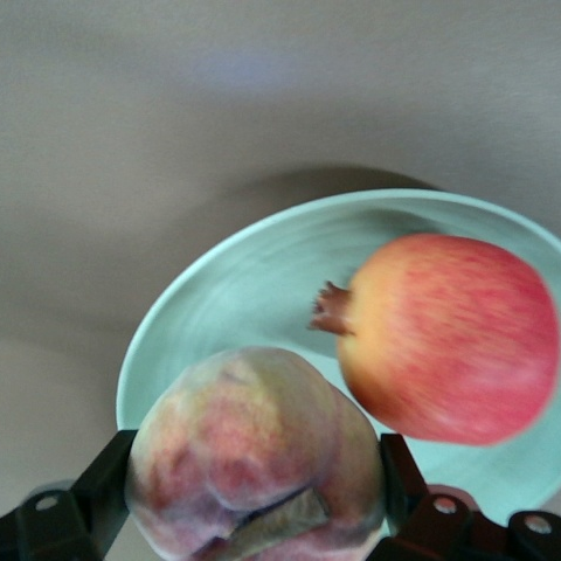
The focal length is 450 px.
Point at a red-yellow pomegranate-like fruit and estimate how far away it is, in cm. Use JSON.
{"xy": [445, 324], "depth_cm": 14.7}
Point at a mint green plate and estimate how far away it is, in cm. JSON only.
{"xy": [248, 292], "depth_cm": 19.6}
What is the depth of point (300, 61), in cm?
16.6
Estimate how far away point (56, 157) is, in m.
0.176
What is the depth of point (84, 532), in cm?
9.3
